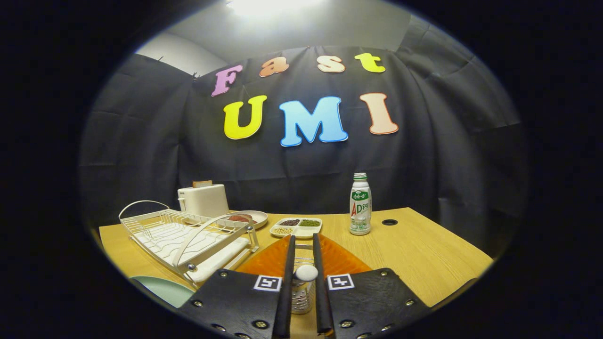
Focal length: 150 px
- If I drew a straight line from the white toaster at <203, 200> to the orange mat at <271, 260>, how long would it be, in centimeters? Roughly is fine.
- Around 53 centimeters.
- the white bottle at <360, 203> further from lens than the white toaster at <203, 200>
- no
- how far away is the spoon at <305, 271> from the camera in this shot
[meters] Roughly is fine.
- It's 0.08 meters away.
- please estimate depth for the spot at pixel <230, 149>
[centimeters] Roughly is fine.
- Depth: 80 centimeters.
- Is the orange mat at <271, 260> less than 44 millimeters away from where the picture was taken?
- no
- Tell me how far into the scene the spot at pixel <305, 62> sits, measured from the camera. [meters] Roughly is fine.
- Roughly 0.74 meters from the viewpoint.
